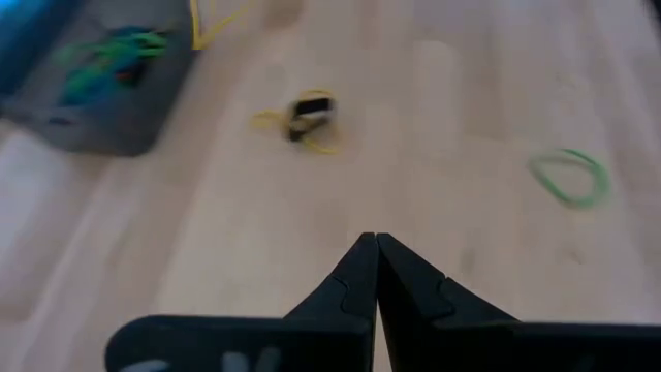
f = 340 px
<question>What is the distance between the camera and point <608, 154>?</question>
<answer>0.312 m.</answer>
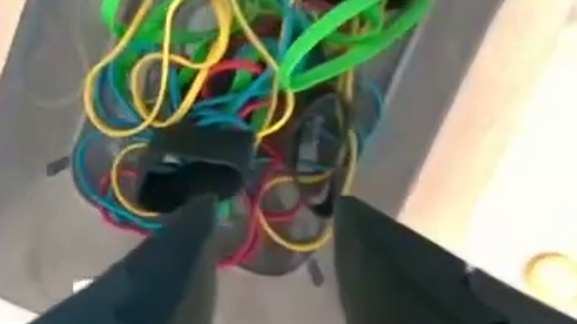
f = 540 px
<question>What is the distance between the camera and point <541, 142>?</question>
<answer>0.253 m.</answer>
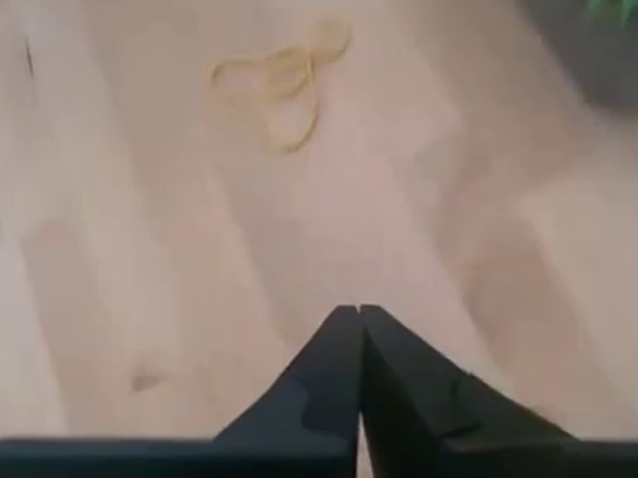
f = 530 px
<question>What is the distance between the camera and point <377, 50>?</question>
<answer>0.317 m.</answer>
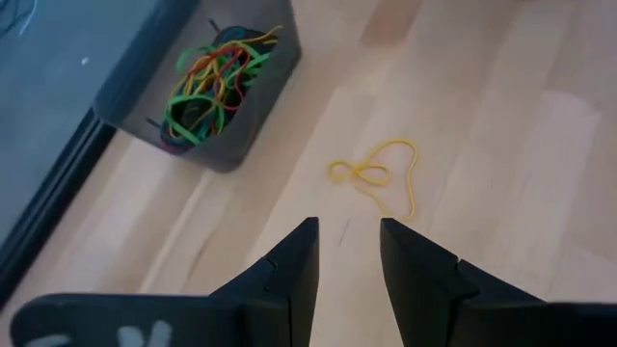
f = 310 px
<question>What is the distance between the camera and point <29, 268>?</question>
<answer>0.358 m.</answer>
